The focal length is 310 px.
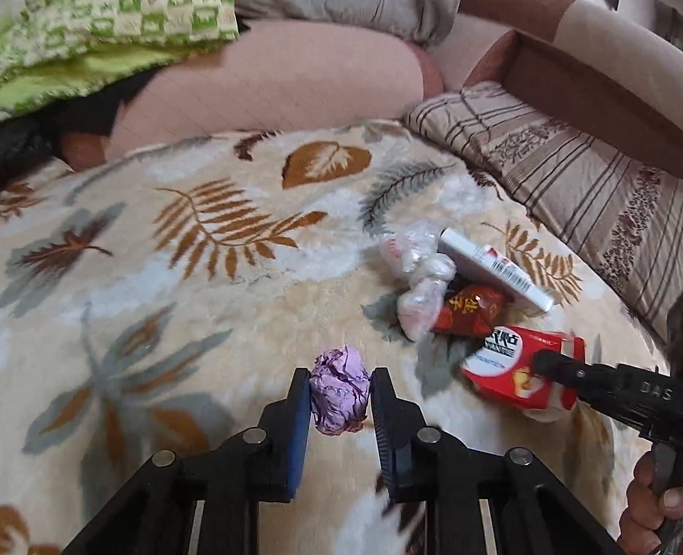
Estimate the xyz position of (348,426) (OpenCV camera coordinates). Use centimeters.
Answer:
(0.2, 5.3, 9.9)

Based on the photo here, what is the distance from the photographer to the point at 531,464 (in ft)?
0.185

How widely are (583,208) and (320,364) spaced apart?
50.4 cm

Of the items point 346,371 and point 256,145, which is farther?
point 256,145

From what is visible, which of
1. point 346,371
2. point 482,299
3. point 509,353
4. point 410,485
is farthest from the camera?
point 482,299

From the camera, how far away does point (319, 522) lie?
11.8cm

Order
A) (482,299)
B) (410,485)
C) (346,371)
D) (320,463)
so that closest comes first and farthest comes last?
1. (410,485)
2. (346,371)
3. (320,463)
4. (482,299)

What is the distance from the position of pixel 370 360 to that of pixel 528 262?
23.7cm

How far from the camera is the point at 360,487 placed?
5.36 inches

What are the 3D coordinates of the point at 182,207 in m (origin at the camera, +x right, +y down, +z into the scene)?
(-0.157, -0.071, 0.267)

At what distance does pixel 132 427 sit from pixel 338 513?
12.5cm

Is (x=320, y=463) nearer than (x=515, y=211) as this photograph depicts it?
Yes

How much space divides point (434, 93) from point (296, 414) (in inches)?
27.95

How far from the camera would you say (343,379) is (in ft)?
0.340

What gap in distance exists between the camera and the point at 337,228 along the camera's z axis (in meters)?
0.283

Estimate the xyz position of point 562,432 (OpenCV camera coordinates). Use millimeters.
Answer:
(176, 119, 170)

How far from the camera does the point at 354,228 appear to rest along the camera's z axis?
0.290 m

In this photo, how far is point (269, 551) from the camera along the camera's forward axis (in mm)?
101

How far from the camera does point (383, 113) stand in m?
0.549

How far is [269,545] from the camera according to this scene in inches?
4.10

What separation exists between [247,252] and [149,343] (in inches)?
4.23

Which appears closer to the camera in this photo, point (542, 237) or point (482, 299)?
point (482, 299)

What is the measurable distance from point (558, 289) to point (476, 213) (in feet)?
0.449
